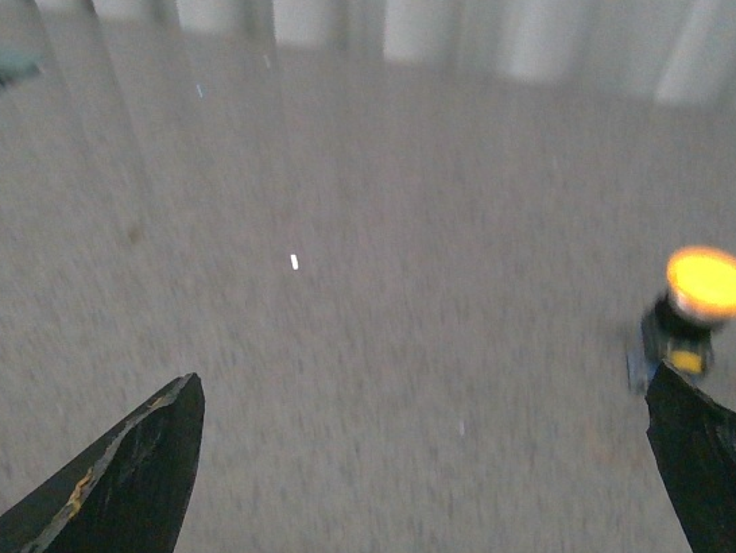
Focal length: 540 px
Measured at the fingertips, my distance to the yellow button @ x=701, y=310 is 7.9 inches.
